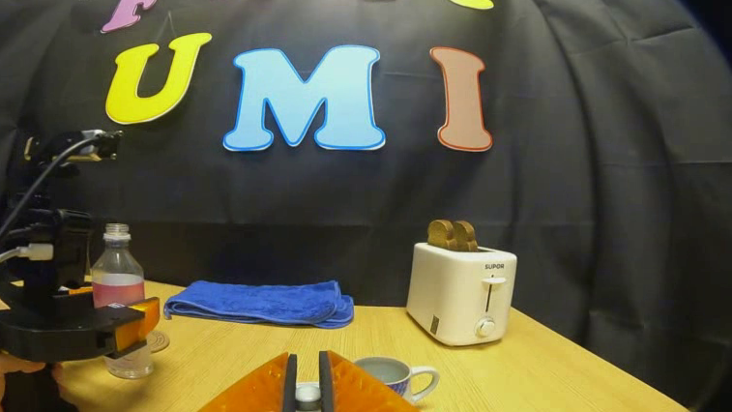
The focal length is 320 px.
* **camera range to the spot at pixel [161, 336]:** 35.1 cm
* **farther from camera (the spot at pixel [525, 81] vs the lidless white teapot at [395, 376]):** The spot at pixel [525, 81]
* **the round coaster at [158, 340] z-depth:** 33.0 cm
* **the spot at pixel [315, 236] camera range:** 63.4 cm
